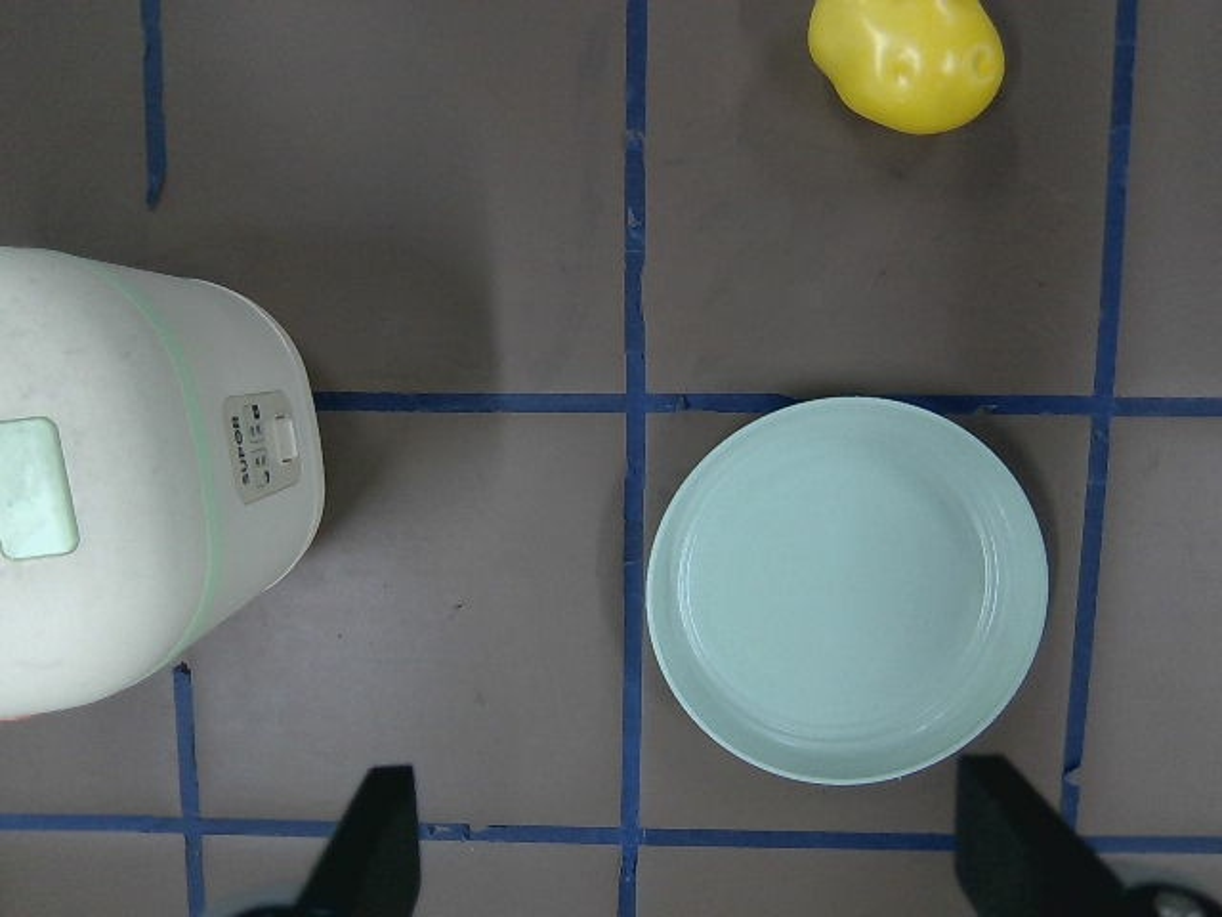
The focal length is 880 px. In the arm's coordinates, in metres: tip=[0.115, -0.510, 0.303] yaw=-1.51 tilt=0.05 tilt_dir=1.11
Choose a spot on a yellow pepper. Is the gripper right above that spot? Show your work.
Yellow pepper: pixel (913, 65)
Going straight down, the gripper lands at: (663, 533)
Offset right in the image ≈ 0.115 m
Offset up in the image ≈ 0.215 m
Image right, in the arm's axes = (cos(yaw), sin(yaw)) = (cos(-1.51), sin(-1.51)) = (0.061, -0.998)
Image up, in the arm's axes = (-sin(yaw), cos(yaw)) = (0.998, 0.061)
Move = offset right × image right + offset up × image up = 0.115 × (0.061, -0.998) + 0.215 × (0.998, 0.061) = (0.222, -0.102) m
Target = tip + move = (0.115, -0.510) + (0.222, -0.102) = (0.337, -0.612) m
Length of the move = √(0.222² + (-0.102)²) = 0.244 m
Lined up (within 0.02 m)? 0.244 ≥ 0.02, so no
